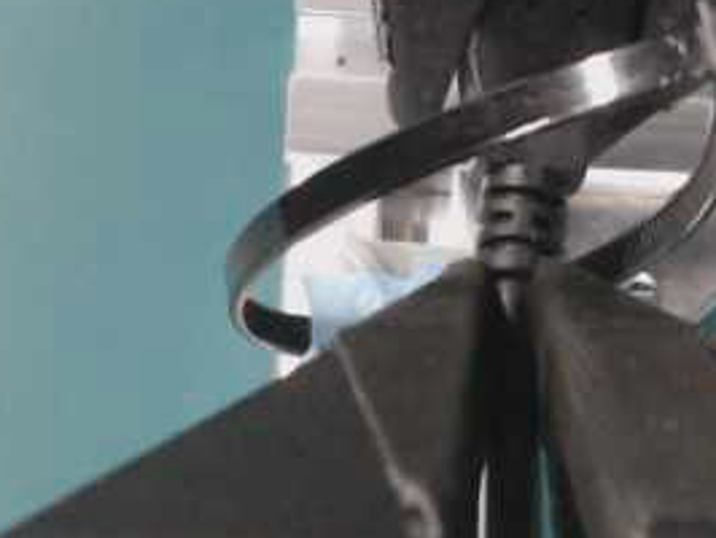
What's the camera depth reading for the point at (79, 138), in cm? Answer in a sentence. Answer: From where the picture was taken, the point at (79, 138) is about 22.3 cm away.
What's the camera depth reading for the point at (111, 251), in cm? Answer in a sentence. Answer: From where the picture was taken, the point at (111, 251) is about 21.9 cm away.
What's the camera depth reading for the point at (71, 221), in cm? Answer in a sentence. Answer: From where the picture was taken, the point at (71, 221) is about 22.0 cm away.
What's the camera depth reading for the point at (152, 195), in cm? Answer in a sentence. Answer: From where the picture was taken, the point at (152, 195) is about 22.1 cm away.
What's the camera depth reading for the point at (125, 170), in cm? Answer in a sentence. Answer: From where the picture was taken, the point at (125, 170) is about 22.2 cm away.
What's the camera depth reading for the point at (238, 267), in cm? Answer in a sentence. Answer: From where the picture was taken, the point at (238, 267) is about 15.4 cm away.
